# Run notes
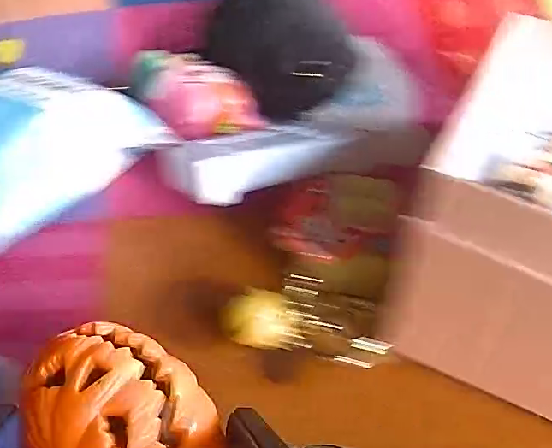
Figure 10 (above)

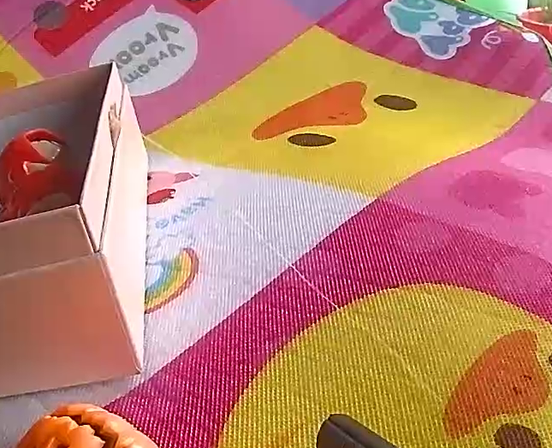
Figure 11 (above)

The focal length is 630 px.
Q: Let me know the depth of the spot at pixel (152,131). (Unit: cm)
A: 43
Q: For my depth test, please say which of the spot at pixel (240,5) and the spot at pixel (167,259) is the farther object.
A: spot at pixel (240,5)
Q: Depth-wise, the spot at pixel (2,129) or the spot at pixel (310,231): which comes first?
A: spot at pixel (310,231)
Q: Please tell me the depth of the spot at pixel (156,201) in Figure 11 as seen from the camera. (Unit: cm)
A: 34
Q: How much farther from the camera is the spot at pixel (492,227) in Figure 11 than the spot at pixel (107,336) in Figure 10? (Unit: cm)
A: 13
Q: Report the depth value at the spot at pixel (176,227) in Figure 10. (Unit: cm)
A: 26
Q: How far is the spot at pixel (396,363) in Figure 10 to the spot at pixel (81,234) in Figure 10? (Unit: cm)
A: 13
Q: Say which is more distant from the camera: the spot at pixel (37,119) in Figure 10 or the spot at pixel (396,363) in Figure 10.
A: spot at pixel (37,119) in Figure 10
